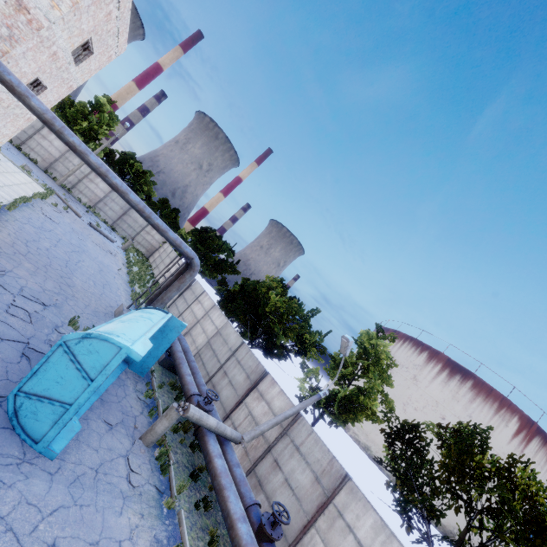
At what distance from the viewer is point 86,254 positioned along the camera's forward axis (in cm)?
1950

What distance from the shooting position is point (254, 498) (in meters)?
8.54

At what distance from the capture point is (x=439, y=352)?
69523 mm

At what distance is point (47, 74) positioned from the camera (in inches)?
595

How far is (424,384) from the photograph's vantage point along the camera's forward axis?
66.8 metres

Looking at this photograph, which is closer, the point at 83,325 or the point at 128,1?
the point at 83,325

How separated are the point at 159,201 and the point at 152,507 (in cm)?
4136

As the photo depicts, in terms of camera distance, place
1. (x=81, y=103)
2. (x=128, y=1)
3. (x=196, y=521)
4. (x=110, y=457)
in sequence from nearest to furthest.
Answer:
(x=110, y=457) → (x=196, y=521) → (x=128, y=1) → (x=81, y=103)

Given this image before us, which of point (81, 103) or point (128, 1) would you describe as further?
point (81, 103)

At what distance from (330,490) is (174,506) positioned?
4.96m

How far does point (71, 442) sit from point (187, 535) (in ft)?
12.7

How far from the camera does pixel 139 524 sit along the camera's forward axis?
6.45 meters

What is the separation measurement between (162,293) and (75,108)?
31405mm

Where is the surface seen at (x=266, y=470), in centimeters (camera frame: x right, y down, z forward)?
(-29, 770, 1078)

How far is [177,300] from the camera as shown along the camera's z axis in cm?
2518

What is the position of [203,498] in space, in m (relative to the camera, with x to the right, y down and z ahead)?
(-2.11, 6.83, 8.34)

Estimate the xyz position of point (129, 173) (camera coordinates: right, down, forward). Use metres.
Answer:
(-20.82, -14.41, 40.05)

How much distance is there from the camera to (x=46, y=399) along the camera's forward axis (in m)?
5.98

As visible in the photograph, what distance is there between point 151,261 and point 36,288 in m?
27.9

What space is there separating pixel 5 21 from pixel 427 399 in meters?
81.6

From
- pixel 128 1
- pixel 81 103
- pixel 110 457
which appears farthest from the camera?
pixel 81 103

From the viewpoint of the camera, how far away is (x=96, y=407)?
839 centimetres

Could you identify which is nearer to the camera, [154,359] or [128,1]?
[154,359]
